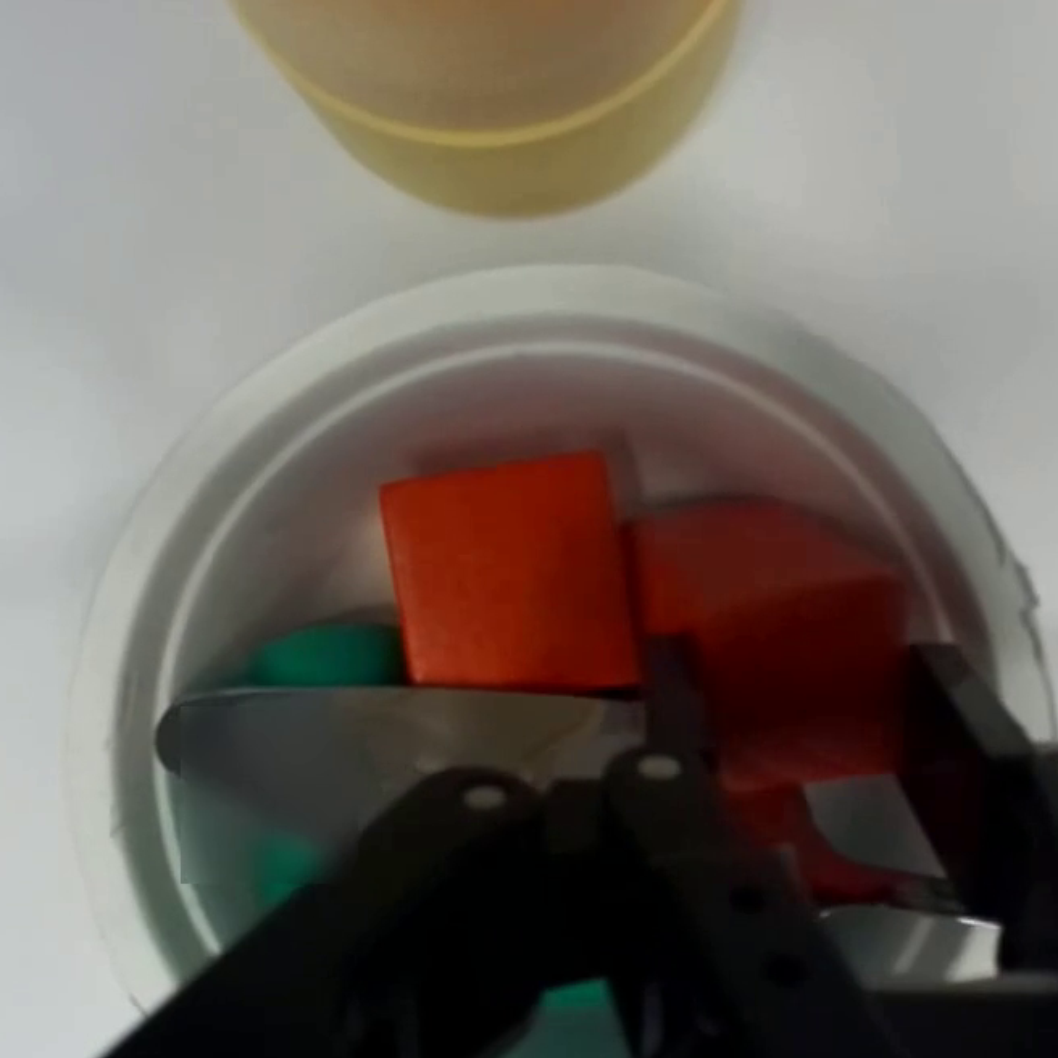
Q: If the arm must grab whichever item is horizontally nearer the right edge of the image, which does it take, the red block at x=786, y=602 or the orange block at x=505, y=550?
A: the red block
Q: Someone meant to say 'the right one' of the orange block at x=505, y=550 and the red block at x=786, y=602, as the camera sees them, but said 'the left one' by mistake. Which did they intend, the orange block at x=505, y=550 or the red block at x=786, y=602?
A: the red block
